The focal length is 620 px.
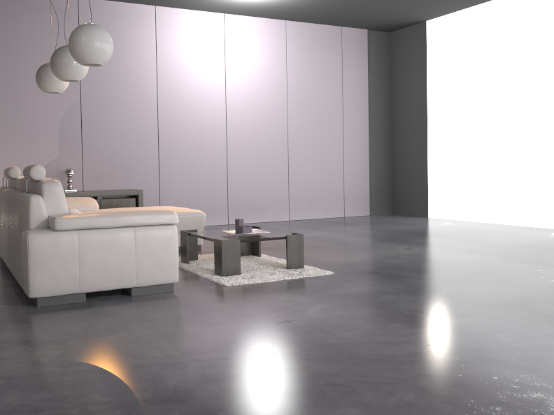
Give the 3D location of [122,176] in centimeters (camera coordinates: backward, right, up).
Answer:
(-812, -203, 41)

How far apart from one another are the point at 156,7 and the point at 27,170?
15.7 feet

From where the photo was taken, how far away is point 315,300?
3769 millimetres

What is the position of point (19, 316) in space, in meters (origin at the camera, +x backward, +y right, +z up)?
(-3.49, -1.44, -0.61)

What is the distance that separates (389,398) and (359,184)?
25.8 feet

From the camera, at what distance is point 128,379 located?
7.97ft

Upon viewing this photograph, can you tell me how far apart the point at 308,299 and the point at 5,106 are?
530cm

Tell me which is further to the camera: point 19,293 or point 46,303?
point 19,293

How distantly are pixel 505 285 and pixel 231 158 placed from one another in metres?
5.32

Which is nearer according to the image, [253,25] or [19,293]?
[19,293]

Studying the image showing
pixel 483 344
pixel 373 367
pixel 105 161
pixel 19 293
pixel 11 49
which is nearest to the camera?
pixel 373 367

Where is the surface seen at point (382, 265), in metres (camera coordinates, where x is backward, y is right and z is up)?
(-5.03, 0.86, -0.47)

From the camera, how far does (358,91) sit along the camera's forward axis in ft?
32.2

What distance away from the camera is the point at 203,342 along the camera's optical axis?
2913 millimetres

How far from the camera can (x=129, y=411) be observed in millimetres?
2104

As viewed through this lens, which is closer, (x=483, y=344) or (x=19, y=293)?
(x=483, y=344)

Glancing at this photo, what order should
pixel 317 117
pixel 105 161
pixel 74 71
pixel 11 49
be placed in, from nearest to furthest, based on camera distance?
pixel 74 71 < pixel 11 49 < pixel 105 161 < pixel 317 117

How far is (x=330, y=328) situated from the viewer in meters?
3.12

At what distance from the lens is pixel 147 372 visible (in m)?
2.51

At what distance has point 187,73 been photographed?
8.46 metres

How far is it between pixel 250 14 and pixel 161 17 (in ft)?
4.25

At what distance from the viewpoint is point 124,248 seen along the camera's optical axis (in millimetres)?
3915

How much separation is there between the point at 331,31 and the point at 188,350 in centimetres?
764
